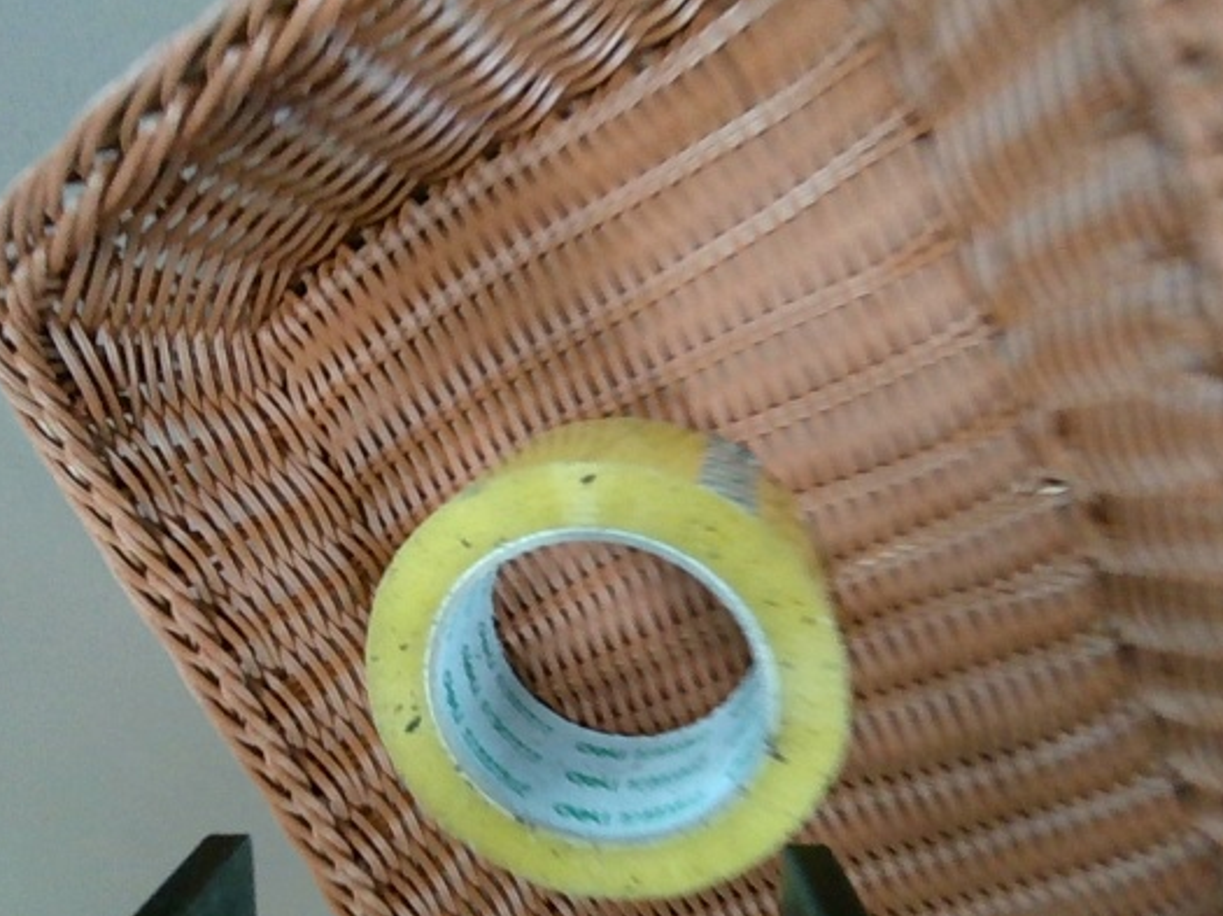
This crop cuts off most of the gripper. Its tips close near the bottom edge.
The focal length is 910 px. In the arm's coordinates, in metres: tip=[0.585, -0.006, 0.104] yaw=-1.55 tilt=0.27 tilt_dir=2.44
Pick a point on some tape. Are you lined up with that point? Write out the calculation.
Tape: at (604, 658)
Going straight down, the gripper lands at: (605, 659)
Error right in the picture ≈ 0.000 m
Error up in the picture ≈ 0.001 m
Picture right, in the arm's axes = (cos(yaw), sin(yaw)) = (cos(-1.55), sin(-1.55)) = (0.021, -1.000)
Picture up, in the arm's axes = (-sin(yaw), cos(yaw)) = (1.000, 0.021)
Move = error right × picture right + error up × picture up = 0.000 × (0.021, -1.000) + 0.001 × (1.000, 0.021) = (0.001, 0.000) m
Target = tip + move = (0.585, -0.006) + (0.001, 0.000) = (0.586, -0.006) m
Length of the move = √(0.001² + 0.000²) = 0.001 m
Lined up (within 0.02 m)? 0.001 < 0.02, so yes
